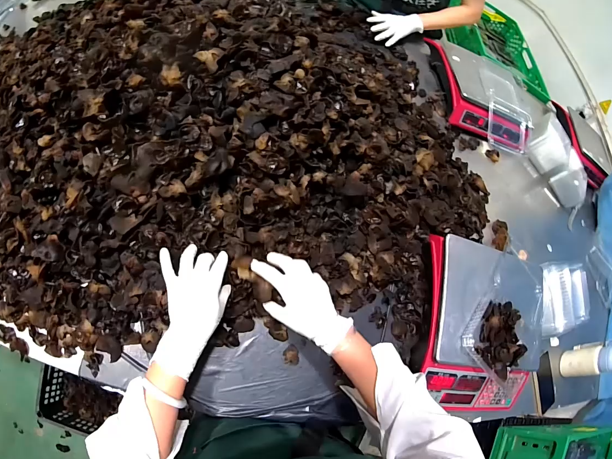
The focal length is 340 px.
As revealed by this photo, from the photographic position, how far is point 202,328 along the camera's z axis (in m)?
0.41

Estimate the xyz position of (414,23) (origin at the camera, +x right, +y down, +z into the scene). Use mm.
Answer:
(349, -615, 846)

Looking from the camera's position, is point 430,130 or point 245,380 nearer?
point 245,380

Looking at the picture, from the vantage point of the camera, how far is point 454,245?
563 mm

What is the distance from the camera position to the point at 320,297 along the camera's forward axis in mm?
485

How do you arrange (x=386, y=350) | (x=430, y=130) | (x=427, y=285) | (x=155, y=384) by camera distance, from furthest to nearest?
(x=430, y=130) → (x=427, y=285) → (x=386, y=350) → (x=155, y=384)

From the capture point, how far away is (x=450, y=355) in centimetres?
49.1

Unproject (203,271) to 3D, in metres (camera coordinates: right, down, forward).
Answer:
(-0.142, 0.059, 0.452)

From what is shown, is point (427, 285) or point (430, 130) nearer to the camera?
point (427, 285)

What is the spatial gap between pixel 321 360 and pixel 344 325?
11.9 cm

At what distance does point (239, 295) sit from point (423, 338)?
13.60 inches

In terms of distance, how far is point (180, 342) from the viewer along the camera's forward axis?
388 mm

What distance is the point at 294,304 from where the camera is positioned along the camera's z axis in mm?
478

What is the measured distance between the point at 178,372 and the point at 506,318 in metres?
0.53

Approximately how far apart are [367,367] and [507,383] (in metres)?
0.39

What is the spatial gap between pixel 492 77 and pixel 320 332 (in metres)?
0.83

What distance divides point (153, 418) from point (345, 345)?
0.864 ft

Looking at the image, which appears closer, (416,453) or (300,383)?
(416,453)

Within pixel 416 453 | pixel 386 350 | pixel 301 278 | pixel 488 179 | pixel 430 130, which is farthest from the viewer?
pixel 488 179

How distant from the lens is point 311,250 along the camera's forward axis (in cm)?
56.5

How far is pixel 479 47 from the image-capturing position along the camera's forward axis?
3.613ft

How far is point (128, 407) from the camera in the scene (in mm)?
323

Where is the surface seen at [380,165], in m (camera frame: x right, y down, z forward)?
(0.136, -0.115, 0.592)
